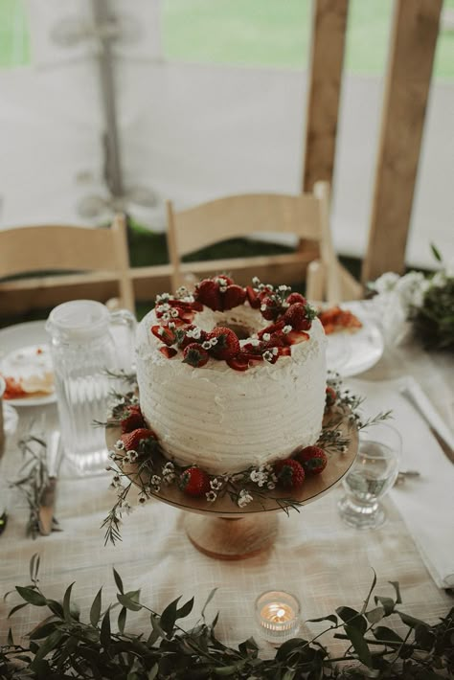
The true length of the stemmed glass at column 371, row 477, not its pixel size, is 0.13 m.
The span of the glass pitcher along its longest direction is 0.22 m.
